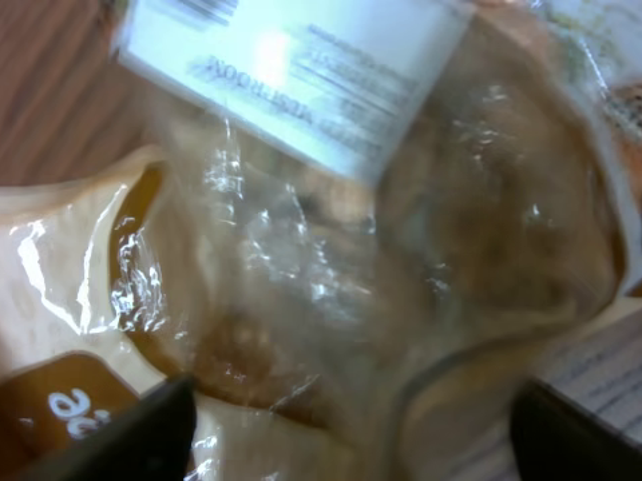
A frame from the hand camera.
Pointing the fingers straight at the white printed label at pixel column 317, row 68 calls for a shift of 1.0 cm to the left and 6.4 cm up.
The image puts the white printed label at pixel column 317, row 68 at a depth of 12.6 cm.
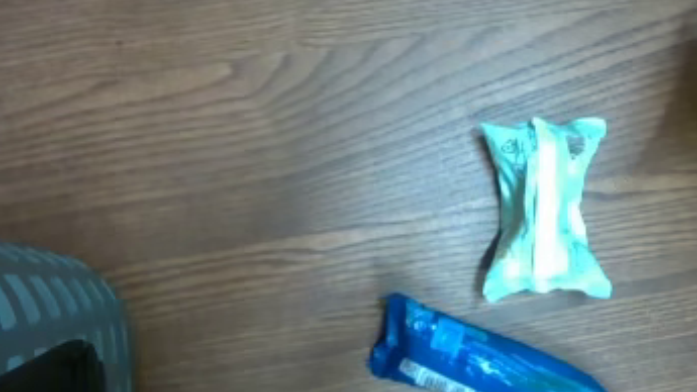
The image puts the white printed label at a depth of 40.2 cm.
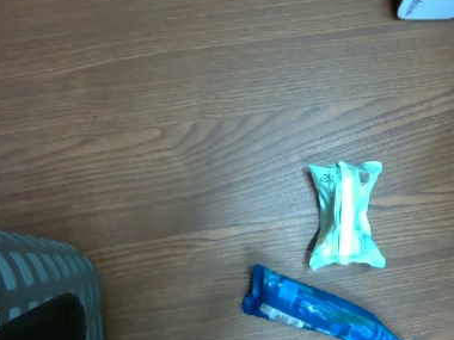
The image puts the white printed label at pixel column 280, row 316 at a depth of 40.0 cm.
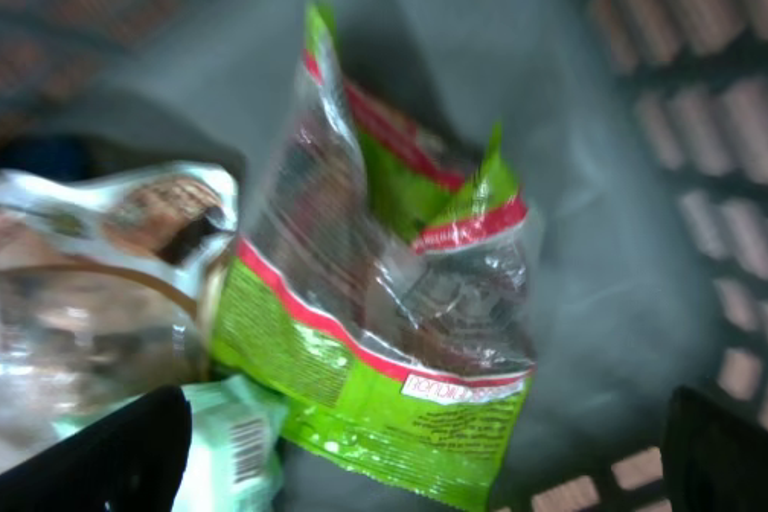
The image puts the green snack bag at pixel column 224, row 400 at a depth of 18.5 cm.
